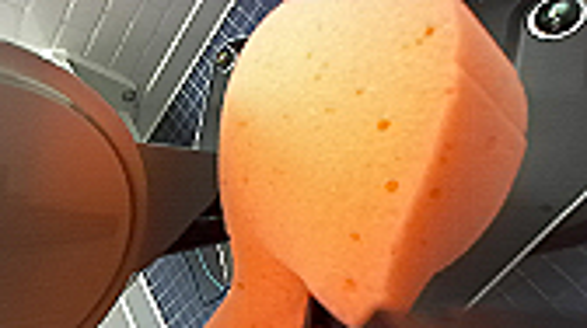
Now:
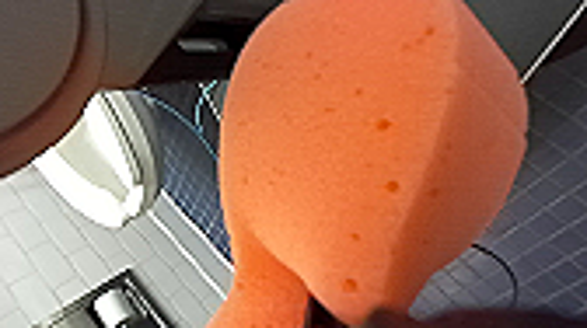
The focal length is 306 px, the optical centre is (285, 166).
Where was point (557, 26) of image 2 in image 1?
[531, 232]
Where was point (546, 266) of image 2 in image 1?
out of view
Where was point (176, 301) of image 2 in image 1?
out of view
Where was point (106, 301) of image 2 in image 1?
out of view
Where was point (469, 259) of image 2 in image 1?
out of view
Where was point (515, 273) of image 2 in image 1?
out of view
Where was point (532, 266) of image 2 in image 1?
out of view
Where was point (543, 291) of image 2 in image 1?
out of view
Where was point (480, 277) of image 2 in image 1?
out of view
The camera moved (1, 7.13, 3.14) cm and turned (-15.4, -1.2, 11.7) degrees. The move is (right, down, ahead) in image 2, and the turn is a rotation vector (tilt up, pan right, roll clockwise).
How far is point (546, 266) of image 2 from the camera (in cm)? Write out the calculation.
Same point in image 1: out of view, so can't triangulate
Estimated depth ≈ 65.0 cm
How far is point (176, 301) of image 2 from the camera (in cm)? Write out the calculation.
Same point in image 1: out of view, so can't triangulate
Estimated depth ≈ 110.7 cm
